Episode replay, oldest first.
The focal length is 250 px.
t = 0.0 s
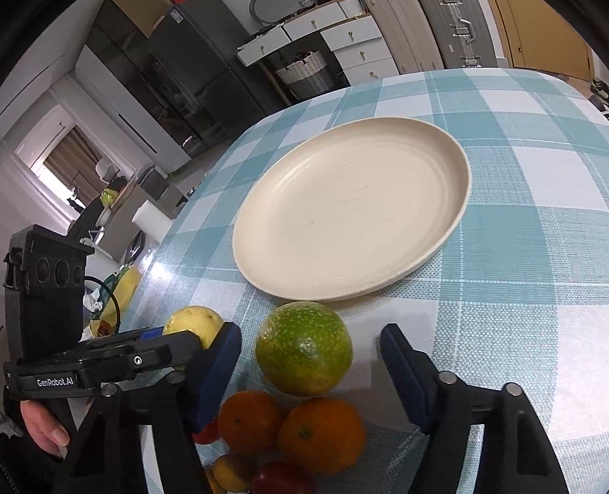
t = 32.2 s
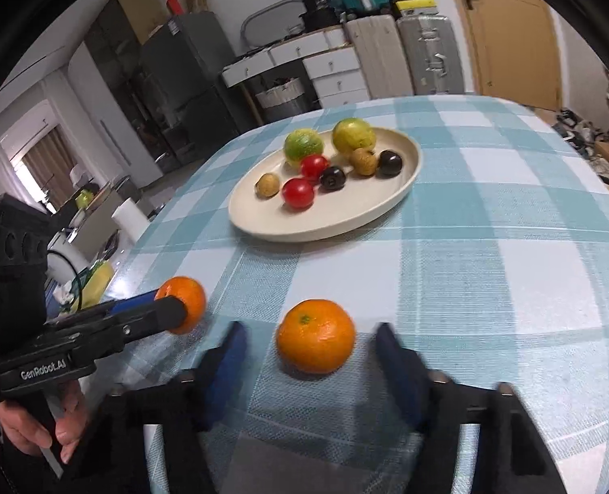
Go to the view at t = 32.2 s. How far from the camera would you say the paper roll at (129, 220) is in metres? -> roughly 0.563 m
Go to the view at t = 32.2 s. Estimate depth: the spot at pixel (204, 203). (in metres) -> roughly 0.349 m
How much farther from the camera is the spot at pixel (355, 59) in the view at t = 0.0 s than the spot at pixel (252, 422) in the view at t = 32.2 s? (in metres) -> 1.136 m
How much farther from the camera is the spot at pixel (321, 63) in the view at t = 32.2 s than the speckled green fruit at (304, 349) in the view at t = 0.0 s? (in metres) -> 1.246 m
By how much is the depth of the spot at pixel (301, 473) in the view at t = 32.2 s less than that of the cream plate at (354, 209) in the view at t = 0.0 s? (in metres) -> 0.101 m
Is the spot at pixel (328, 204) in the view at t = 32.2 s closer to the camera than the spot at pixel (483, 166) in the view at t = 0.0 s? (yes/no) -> no
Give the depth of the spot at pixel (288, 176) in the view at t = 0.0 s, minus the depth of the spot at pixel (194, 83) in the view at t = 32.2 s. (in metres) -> -1.362 m
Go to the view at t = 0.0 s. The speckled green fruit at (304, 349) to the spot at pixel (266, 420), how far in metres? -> roughly 0.049 m
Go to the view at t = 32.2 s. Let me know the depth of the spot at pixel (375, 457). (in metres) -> roughly 0.085 m
